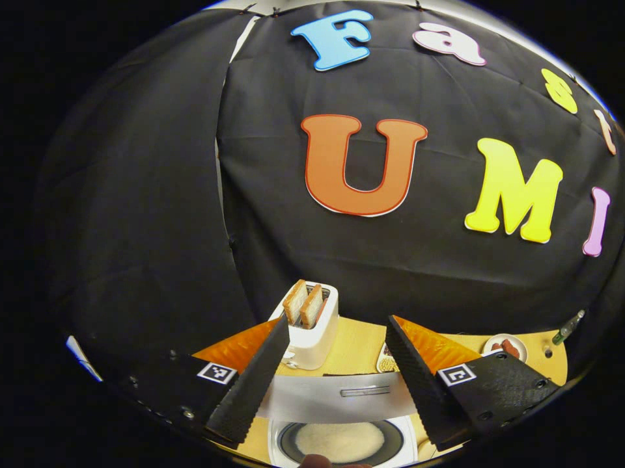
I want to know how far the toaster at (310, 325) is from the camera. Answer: Around 37.3 cm.
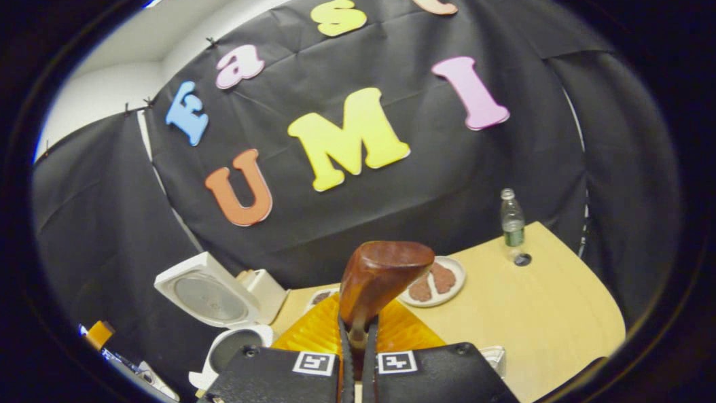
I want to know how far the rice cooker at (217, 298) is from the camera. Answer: Around 38.0 cm.
